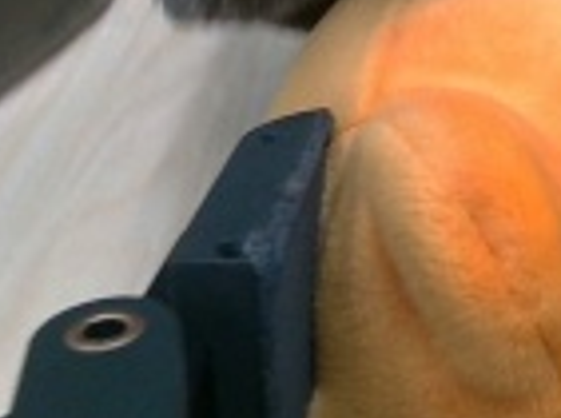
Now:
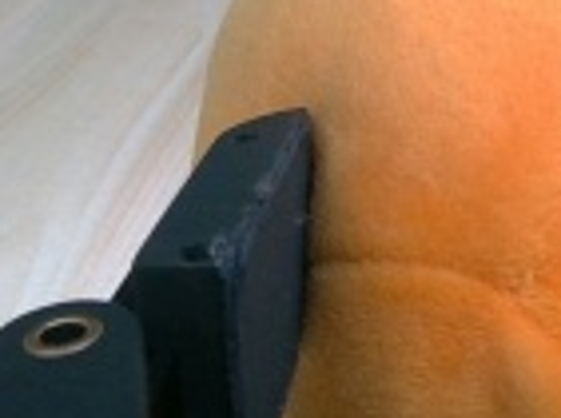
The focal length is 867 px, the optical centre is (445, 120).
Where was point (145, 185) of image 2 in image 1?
out of view
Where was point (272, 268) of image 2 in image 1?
on the gripper
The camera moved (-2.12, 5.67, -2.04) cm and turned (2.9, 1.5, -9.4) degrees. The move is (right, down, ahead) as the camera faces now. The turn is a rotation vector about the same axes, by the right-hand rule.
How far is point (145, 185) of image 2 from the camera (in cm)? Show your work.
Match in image 1: out of view, so can't triangulate
Estimated depth ≈ 21.2 cm
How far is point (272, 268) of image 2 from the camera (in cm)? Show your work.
Match in image 1: it moves with the camera, so can't triangulate
Estimated depth ≈ 8.0 cm
